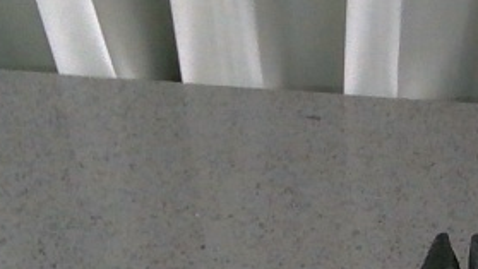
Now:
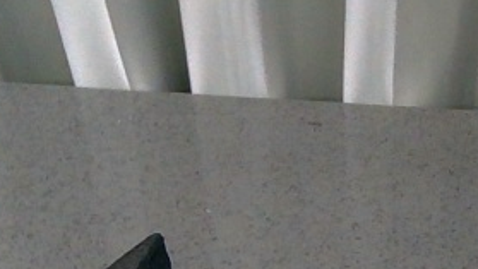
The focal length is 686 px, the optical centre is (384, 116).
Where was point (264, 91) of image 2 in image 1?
[259, 80]
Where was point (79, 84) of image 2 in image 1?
[62, 71]
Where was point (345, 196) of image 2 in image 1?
[344, 199]
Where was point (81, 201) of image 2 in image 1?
[59, 202]
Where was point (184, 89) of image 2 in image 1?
[173, 78]
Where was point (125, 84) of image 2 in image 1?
[111, 71]
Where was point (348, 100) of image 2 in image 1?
[349, 91]
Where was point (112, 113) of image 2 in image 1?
[96, 104]
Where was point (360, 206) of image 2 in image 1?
[361, 211]
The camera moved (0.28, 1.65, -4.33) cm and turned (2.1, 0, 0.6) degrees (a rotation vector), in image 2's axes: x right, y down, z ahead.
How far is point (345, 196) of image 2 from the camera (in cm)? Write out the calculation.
In image 1: (344, 199)
Lens distortion: small
Corrected for the turn = (344, 199) rotated by (-2.1, 0, -0.6) degrees = (345, 225)
Parallax in y = 225 - 196 = 29 px
Pixels from centre = 225 - 116 = 109 px
Depth = (focal length * move down - pixels from centre * move ahead) / parallax = (686 * 1.65 - 109 * (-4.33)) / 29 = (1131.9 - (-471.97)) / 29 = 1603.87 / 29 = 55.3 cm
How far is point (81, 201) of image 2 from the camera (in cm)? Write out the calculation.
In image 1: (59, 202)
Lens distortion: small
Corrected for the turn = (59, 202) rotated by (-2.1, 0, -0.6) degrees = (58, 231)
Parallax in y = 231 - 201 = 30 px
Pixels from centre = 231 - 116 = 115 px
Depth = (focal length * move down - pixels from centre * move ahead) / parallax = (686 * 1.65 - 115 * (-4.33)) / 30 = (1131.9 - (-497.95)) / 30 = 1629.85 / 30 = 54.3 cm
